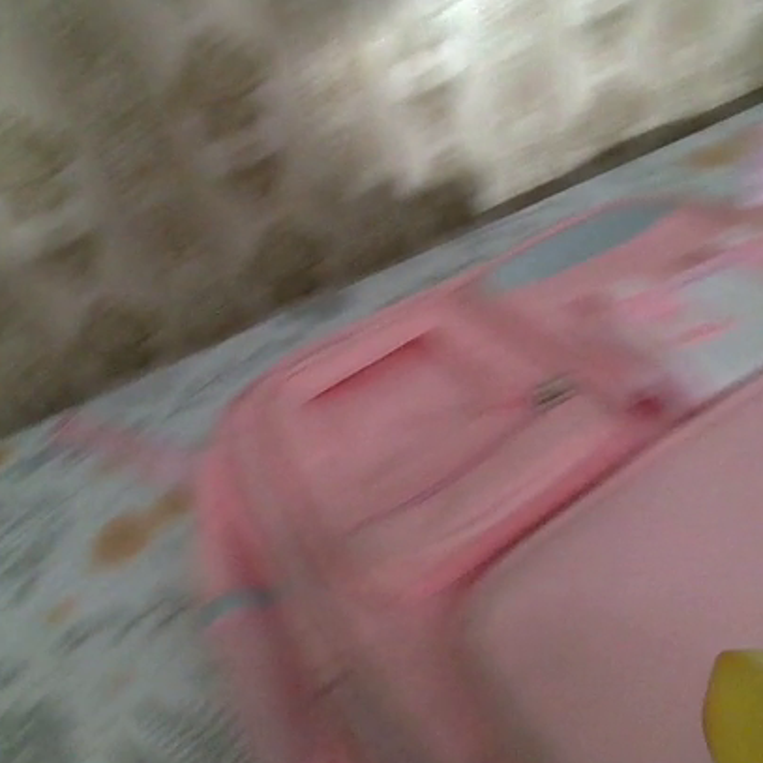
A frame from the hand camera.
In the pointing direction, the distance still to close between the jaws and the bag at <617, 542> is 111 millimeters.
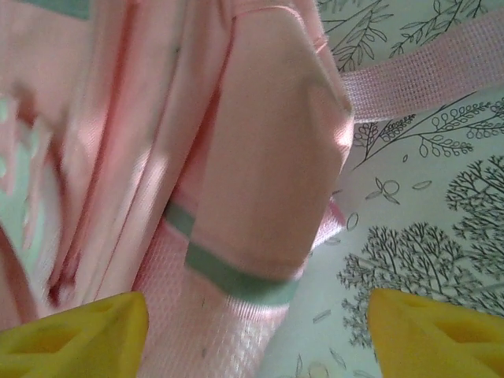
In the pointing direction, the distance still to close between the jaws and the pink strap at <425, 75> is 55 millimeters.
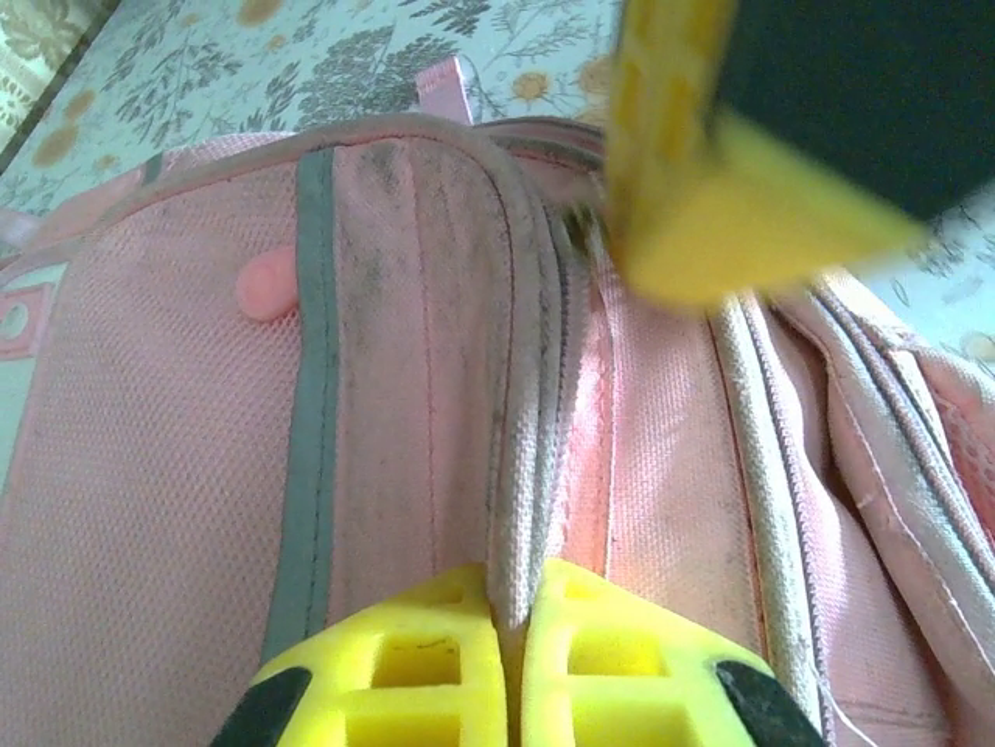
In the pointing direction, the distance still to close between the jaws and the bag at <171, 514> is 28 millimeters.
